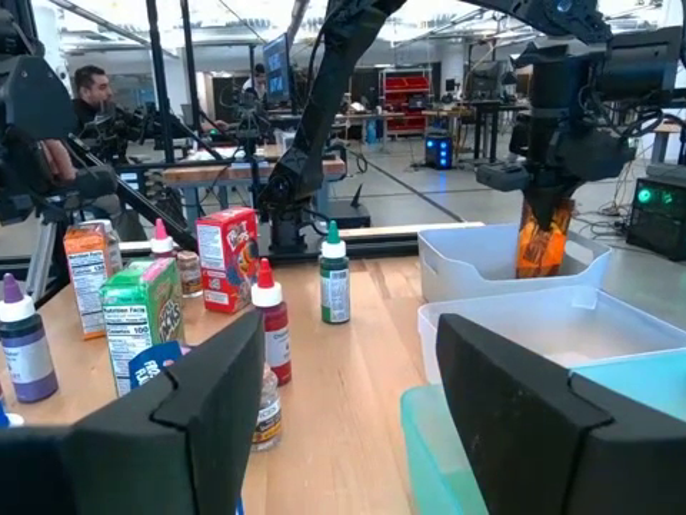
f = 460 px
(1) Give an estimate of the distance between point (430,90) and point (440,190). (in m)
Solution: 1.27 m
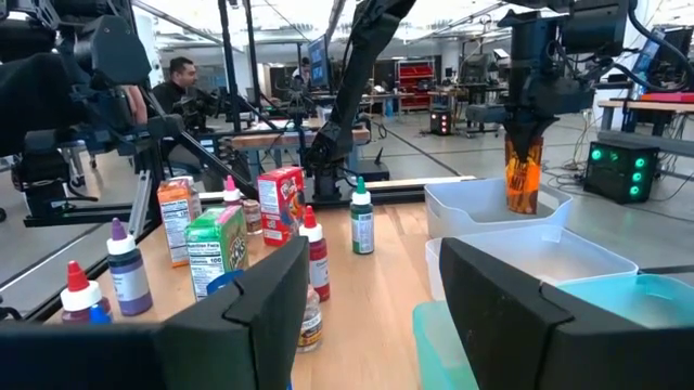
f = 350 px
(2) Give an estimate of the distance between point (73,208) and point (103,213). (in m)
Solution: 0.09 m
